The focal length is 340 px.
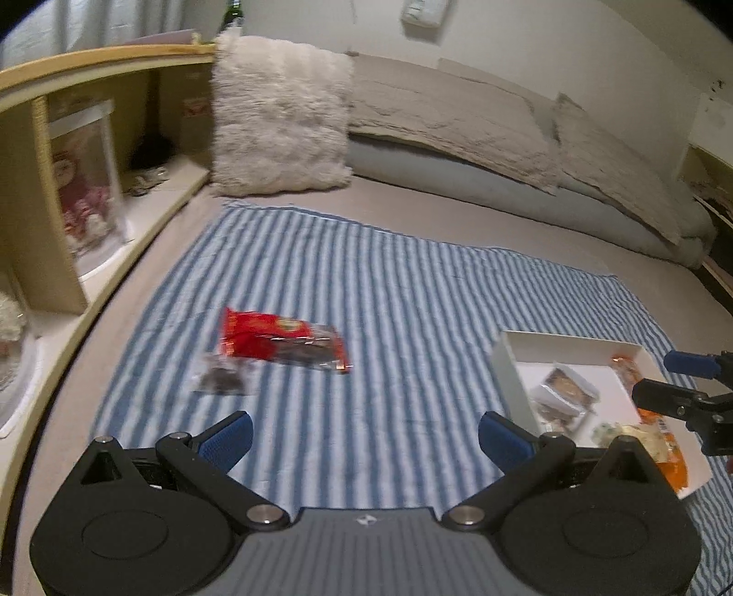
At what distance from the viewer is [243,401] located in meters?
0.293

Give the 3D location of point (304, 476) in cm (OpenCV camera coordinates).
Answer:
(-5.2, 11.8, 26.6)

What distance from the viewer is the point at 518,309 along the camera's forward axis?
1.752ft

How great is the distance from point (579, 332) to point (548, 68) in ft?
3.795

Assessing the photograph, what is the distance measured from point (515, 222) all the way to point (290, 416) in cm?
87.1

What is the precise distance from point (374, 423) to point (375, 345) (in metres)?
0.109

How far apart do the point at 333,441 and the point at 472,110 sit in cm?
99.0

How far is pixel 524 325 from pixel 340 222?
362mm

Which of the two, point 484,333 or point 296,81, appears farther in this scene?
point 296,81

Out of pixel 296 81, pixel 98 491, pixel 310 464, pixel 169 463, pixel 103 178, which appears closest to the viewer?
pixel 98 491

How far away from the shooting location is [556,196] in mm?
926

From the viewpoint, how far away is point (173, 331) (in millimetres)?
323

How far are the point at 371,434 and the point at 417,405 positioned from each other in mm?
65

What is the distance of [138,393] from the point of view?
26.1 centimetres

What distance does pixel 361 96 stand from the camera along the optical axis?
755mm

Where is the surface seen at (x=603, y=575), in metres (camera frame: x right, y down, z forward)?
(0.039, 0.040, 0.036)

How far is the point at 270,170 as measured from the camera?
615mm

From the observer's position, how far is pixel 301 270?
1.552 feet

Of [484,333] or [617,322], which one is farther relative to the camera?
[617,322]

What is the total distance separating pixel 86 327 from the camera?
0.986 feet

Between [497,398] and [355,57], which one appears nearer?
[497,398]

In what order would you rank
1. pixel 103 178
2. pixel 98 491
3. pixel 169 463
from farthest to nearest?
pixel 103 178, pixel 169 463, pixel 98 491

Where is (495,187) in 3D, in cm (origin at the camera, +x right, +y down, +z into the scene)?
(38.1, -43.4, 89.7)
